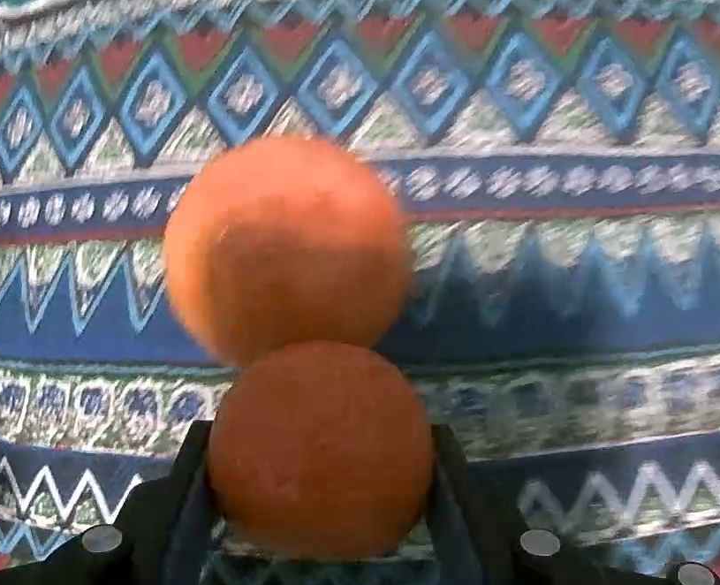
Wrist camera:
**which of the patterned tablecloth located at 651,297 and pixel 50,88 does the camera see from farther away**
Pixel 50,88.

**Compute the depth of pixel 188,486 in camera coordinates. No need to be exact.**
0.09 metres.

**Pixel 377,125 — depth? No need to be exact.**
0.19 metres.

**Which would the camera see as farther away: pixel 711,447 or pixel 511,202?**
Pixel 511,202.

